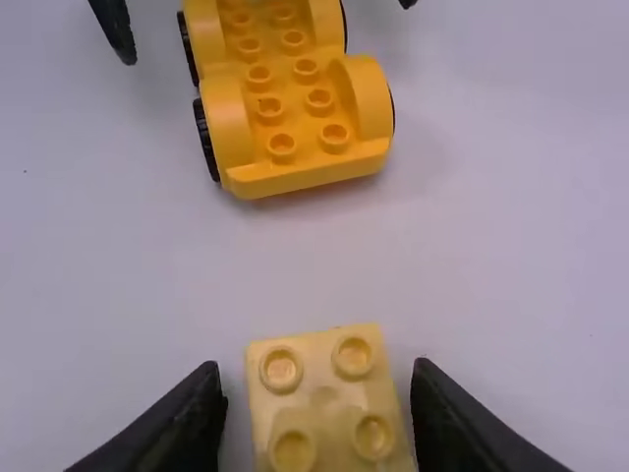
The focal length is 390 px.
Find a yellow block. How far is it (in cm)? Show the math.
Pixel: (324, 405)
Edge pixels: (252, 413), (396, 396)
Size in pixels = √((396 - 252)² + (413 - 396)²) = 145 px
Physical size ≈ 3.1 cm
Distance = focal length · physical size / size in pixels = 390 · 3.1 / 145 = 8.3 cm
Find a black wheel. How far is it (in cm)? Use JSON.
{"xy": [200, 113], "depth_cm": 11.7}
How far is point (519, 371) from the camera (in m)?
0.106
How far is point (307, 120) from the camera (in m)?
0.121
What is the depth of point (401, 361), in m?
0.107
